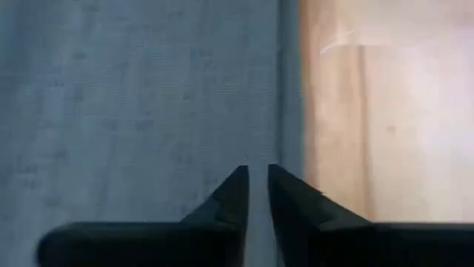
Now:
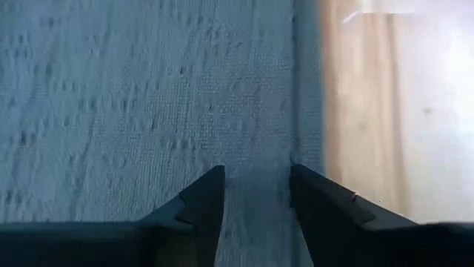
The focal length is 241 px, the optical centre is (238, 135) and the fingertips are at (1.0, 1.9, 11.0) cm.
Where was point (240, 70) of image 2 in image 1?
[235, 96]
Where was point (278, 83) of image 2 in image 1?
[265, 107]
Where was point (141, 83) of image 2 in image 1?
[153, 107]
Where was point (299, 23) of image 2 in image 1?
[283, 55]
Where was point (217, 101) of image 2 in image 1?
[217, 122]
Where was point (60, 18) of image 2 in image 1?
[85, 53]
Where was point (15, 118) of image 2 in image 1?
[52, 137]
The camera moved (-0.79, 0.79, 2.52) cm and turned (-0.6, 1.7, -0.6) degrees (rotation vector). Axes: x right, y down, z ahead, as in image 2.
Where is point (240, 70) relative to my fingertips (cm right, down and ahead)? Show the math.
Same point in image 1: (235, 96)
Lens distortion: small
With the camera's turn undone = (235, 96) rotated by (0.6, -1.7, 0.6) degrees = (228, 93)
Disparity in y = 93 - 70 = 23 px
Pixels from centre = 93 - 135 = -42 px
Depth = (focal length * move down - pixels from centre * move ahead) / disparity = (241 * 0.79 - (-42) * 2.52) / 23 = (190.39 - (-105.84)) / 23 = 296.23 / 23 = 12.9 cm
Right of the camera = (x - centre x) * depth / focal length = (240 - 238) * 12.9 / 241 = 0.1 cm
Down from the camera = (y - centre y) * depth / focal length = (70 - 135) * 12.9 / 241 = -3.5 cm
Offset = (right, down, depth) - fingertips = (0.1, -3.5, 12.9) - (1.0, 1.9, 11.0) = (-0.9, -5.4, 1.9) cm
Would closing now pinch that exact spot? no
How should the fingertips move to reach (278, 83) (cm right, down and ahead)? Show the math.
Same point in image 1: (265, 107)
Lens distortion: small
With the camera's turn undone = (265, 107) rotated by (0.6, -1.7, 0.6) degrees = (258, 105)
Disparity in y = 105 - 83 = 22 px
Pixels from centre = 105 - 135 = -30 px
Depth = (focal length * move down - pixels from centre * move ahead) / disparity = (241 * 0.79 - (-30) * 2.52) / 22 = (190.39 - (-75.6)) / 22 = 265.99 / 22 = 12.1 cm
Right of the camera = (x - centre x) * depth / focal length = (278 - 238) * 12.1 / 241 = 2.0 cm
Down from the camera = (y - centre y) * depth / focal length = (83 - 135) * 12.1 / 241 = -2.6 cm
Offset = (right, down, depth) - fingertips = (2.0, -2.6, 12.1) - (1.0, 1.9, 11.0) = (1.0, -4.5, 1.1) cm
Would closing now pinch that exact spot? no
